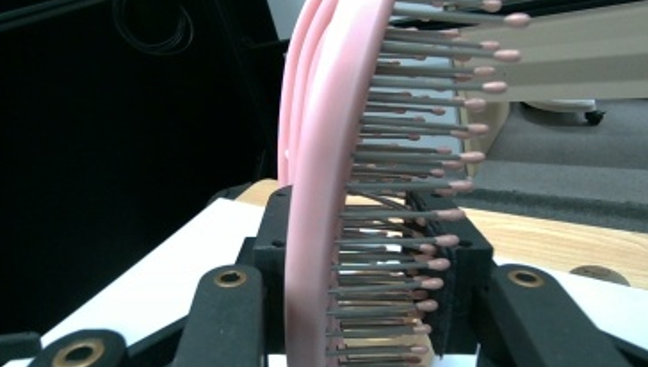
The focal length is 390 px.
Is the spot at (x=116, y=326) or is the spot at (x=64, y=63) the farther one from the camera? the spot at (x=64, y=63)
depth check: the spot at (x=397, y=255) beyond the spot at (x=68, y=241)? no
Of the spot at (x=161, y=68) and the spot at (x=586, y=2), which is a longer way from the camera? the spot at (x=161, y=68)
